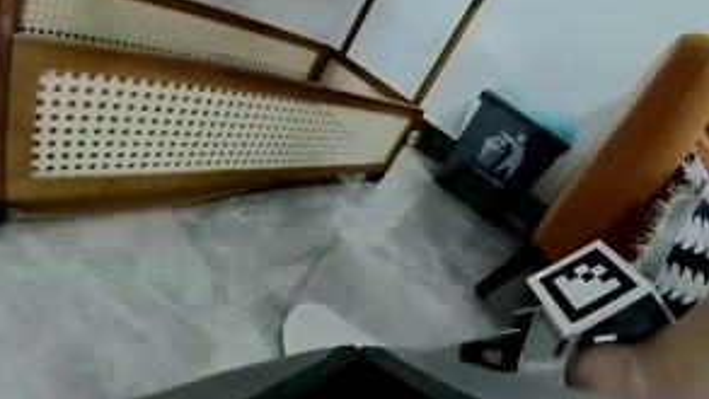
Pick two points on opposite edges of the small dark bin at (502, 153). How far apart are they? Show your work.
Real size ≈ 22.6 cm
Opposite edges: (461, 135), (531, 183)
Apparent size = sqrt((531 - 461)^2 + (183 - 135)^2) = 85 px
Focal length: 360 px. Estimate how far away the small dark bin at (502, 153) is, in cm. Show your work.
Distance from the camera = focal length * real size / apparent size = 360 * 22.6 / 85 = 95.7 cm
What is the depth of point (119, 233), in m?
0.345
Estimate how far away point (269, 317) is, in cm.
36.3
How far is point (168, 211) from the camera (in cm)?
41.0
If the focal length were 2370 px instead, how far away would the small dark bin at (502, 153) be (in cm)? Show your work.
Distance from the camera = focal length * real size / apparent size = 2370 * 22.6 / 85 = 630.1 cm
